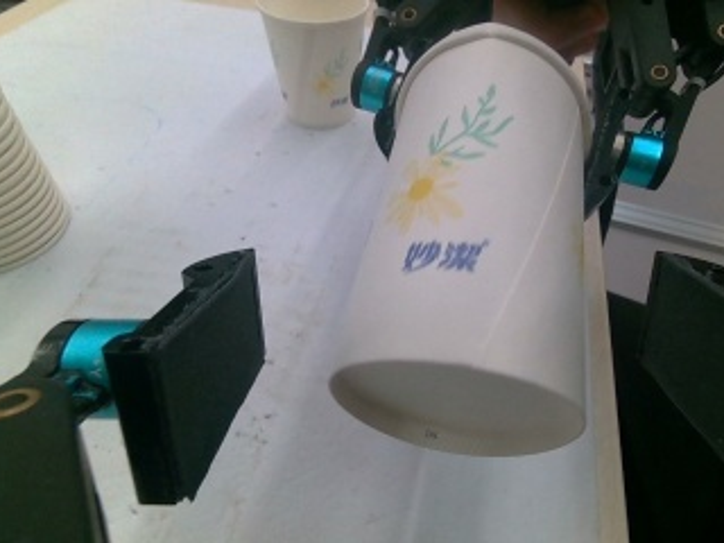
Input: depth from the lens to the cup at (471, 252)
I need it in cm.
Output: 9.4
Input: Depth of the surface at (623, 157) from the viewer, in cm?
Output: 13.6
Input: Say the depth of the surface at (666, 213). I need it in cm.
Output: 112.9
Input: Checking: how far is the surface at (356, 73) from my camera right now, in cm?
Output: 16.1
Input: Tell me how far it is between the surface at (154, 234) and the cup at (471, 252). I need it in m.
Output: 0.247
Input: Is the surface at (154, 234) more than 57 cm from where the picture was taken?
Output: no
